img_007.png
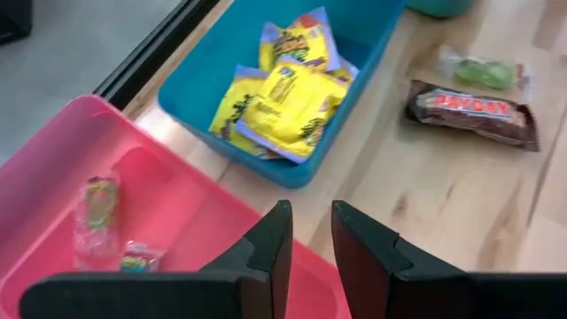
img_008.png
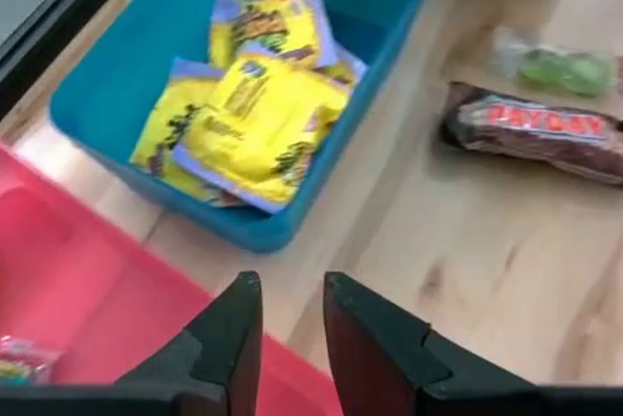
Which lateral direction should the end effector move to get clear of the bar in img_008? Left
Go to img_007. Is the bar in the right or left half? Right
